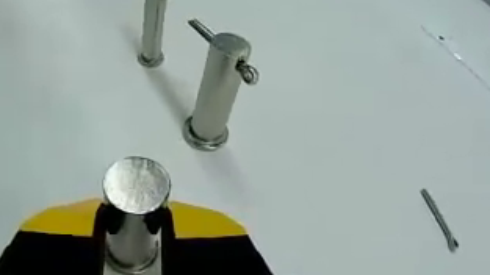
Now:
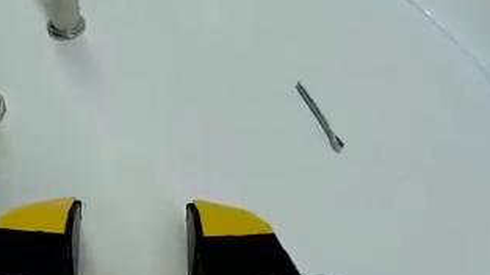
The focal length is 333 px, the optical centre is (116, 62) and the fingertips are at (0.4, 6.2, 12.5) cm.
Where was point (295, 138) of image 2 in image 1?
[415, 242]
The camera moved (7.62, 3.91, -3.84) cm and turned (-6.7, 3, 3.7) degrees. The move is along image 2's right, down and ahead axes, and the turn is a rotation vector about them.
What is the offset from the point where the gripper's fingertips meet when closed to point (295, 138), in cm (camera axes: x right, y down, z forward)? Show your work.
In image 1: (415, 242)
Lens distortion: too large to triangulate
Estimated depth ≈ 16.4 cm
Right of the camera ≈ 10.0 cm
Down from the camera ≈ 4.3 cm
From the fingertips = (right, down, depth) − fingertips = (10.0, 4.3, 16.4) − (0.4, 6.2, 12.5) = (9.6, -1.9, 3.9) cm
Would the fingertips close on that exact spot? no
